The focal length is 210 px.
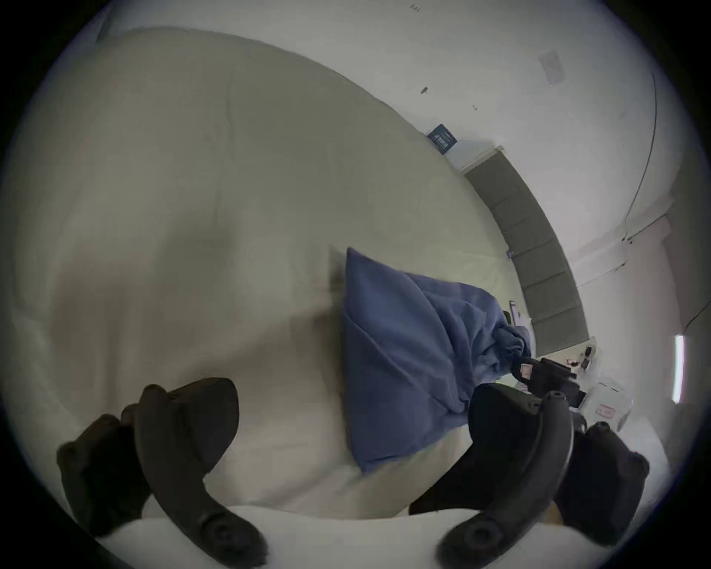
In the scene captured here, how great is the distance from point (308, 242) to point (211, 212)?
7.7cm

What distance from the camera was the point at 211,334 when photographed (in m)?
0.096

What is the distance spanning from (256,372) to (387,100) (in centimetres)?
112.4

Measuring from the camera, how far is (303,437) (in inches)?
4.13

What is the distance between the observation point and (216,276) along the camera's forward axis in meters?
0.108

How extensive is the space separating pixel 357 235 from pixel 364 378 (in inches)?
5.13

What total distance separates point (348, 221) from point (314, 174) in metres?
0.062

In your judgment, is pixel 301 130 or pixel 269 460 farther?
pixel 301 130

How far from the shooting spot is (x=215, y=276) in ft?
0.352

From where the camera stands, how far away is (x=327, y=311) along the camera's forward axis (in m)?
0.150

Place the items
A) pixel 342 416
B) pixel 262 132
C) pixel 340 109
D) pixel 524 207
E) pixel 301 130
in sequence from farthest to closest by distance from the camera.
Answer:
pixel 524 207 > pixel 340 109 > pixel 301 130 > pixel 262 132 > pixel 342 416

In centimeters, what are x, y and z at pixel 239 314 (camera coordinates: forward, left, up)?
(11.0, 6.8, -1.7)

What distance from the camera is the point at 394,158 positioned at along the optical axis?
366mm

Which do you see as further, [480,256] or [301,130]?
[480,256]

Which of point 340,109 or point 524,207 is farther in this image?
point 524,207

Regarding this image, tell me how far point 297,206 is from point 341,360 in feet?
0.419

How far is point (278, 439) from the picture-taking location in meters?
0.096

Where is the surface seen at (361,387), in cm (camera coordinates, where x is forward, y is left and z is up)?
(13.0, -0.4, -6.8)

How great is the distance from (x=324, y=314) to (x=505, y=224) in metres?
1.117

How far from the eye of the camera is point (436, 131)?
0.894 metres

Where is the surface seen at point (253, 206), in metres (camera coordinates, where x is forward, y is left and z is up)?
(0.138, 0.076, 0.058)

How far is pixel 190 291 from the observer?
0.095 metres

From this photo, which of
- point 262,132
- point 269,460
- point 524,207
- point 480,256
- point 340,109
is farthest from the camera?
point 524,207
